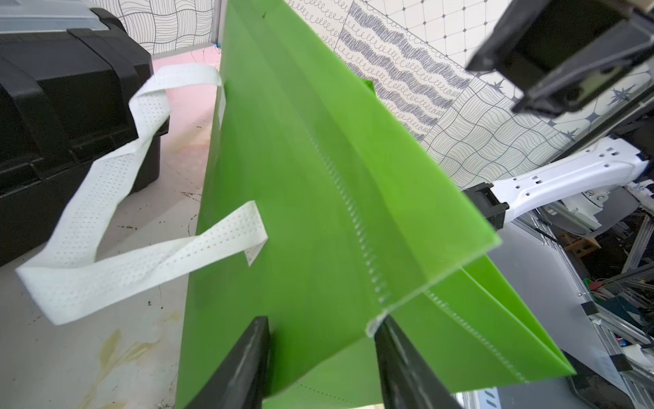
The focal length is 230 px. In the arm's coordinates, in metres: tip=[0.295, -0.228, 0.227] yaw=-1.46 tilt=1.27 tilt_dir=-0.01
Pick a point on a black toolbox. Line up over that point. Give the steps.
Black toolbox: at (73, 74)
Where the gripper would land: (251, 395)
Gap right in the picture ~ -0.199 m
Gap up in the picture ~ 0.165 m
Picture right, in the arm's axes = (cos(yaw), sin(yaw)) = (cos(-1.46), sin(-1.46)) = (0.111, -0.994)
Picture up, in the arm's axes = (-sin(yaw), cos(yaw)) = (0.994, 0.111)
Move = gap right * picture right + gap up * picture up = -0.199 * (0.111, -0.994) + 0.165 * (0.994, 0.111) = (0.142, 0.216) m
Target = tip + move = (0.295, -0.228) + (0.142, 0.216) = (0.437, -0.012) m
Length of the move = sqrt(0.142**2 + 0.216**2) = 0.258 m
Lined up before moving (within 0.02 m)? 0.258 >= 0.02, so no
